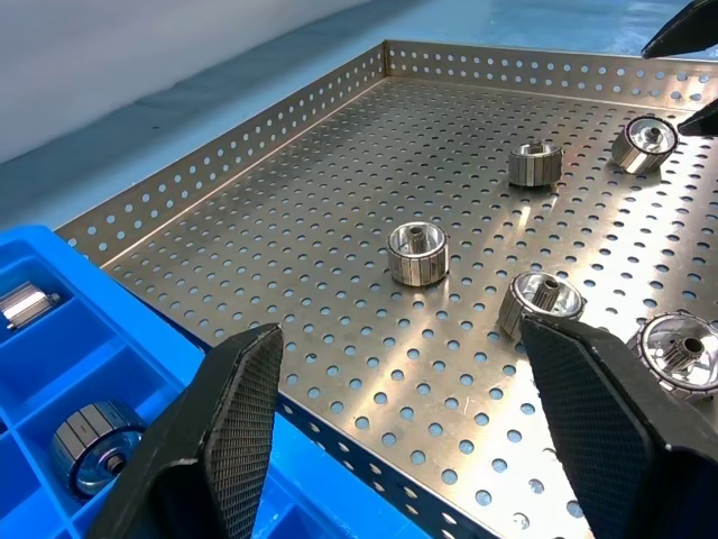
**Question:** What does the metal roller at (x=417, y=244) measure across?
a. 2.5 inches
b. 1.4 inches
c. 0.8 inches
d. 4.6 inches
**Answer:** b

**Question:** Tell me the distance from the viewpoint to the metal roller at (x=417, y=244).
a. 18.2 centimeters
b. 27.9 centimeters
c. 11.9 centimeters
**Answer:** b

